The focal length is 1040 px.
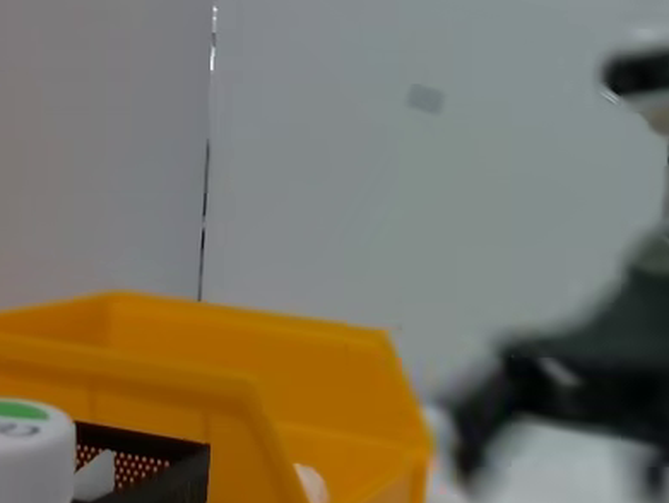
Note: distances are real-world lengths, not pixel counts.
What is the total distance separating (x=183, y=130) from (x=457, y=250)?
0.838 ft

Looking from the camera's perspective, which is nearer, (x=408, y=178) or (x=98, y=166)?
(x=98, y=166)

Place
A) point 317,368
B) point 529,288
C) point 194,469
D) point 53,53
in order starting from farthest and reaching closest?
1. point 529,288
2. point 53,53
3. point 317,368
4. point 194,469

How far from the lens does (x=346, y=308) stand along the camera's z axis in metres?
0.916

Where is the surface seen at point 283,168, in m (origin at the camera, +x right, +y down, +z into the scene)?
(-0.045, -0.074, 0.922)

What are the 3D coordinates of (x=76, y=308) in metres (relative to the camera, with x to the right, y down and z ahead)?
(-0.145, 0.032, 0.601)

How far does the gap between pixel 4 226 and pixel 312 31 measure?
1.095 feet

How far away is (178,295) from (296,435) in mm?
358

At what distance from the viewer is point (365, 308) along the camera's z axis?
0.911 meters

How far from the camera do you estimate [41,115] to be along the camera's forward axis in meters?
0.723

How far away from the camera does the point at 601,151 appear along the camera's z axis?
0.839 meters

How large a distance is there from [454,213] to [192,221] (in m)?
0.231

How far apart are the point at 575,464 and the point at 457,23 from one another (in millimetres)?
371

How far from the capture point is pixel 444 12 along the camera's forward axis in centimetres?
86.7

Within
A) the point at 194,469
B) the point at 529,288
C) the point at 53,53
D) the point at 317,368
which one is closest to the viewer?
the point at 194,469

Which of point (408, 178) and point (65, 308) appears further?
point (408, 178)

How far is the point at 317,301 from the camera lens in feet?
3.031

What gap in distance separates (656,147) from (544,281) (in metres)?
0.141

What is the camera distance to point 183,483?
1.203ft

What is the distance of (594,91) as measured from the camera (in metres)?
0.834

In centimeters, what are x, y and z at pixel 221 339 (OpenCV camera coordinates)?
(-6.4, 5.0, 60.3)

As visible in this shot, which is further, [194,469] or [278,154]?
[278,154]

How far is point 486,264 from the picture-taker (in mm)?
876
